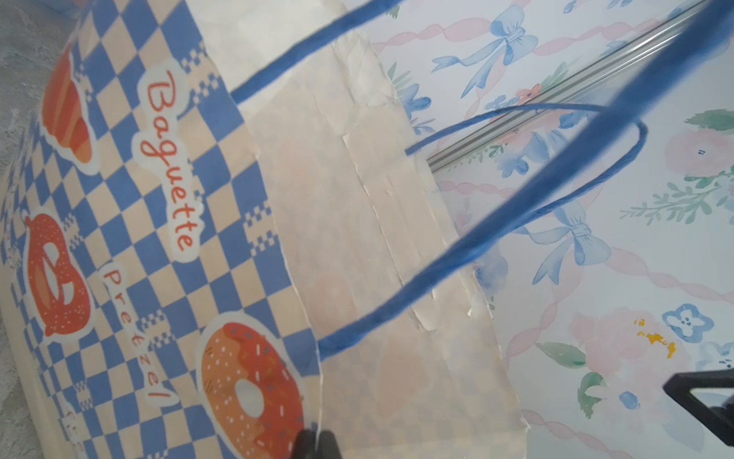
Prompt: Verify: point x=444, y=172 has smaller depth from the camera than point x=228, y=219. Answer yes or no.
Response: No.

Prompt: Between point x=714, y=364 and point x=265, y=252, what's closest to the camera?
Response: Point x=265, y=252.

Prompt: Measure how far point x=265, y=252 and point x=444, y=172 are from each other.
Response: 99.7 cm.

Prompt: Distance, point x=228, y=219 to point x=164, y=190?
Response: 2.8 cm.

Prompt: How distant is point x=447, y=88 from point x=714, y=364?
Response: 69.2 cm.

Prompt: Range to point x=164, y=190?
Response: 10.2 cm.

